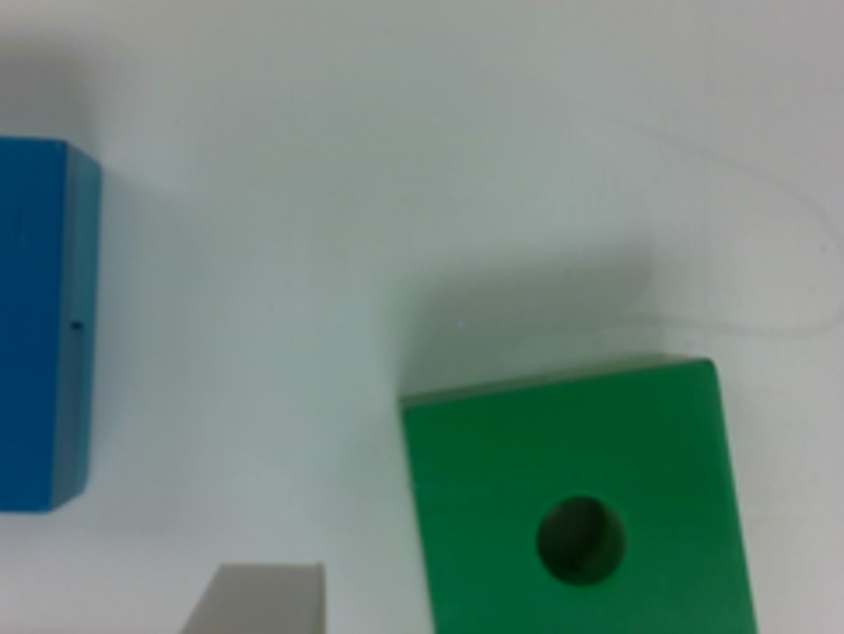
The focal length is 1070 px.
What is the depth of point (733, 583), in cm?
20.0
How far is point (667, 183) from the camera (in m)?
0.229
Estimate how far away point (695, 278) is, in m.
0.229
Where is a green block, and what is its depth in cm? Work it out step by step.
Pixel: (586, 569)
Opposite edges: (428, 560), (736, 513)
Apparent span = √((736 - 428)² + (560 - 513)²) = 312 px
Actual span ≈ 5.8 cm
Depth = focal length · actual span / apparent span = 1070 · 5.8 / 312 = 19.9 cm
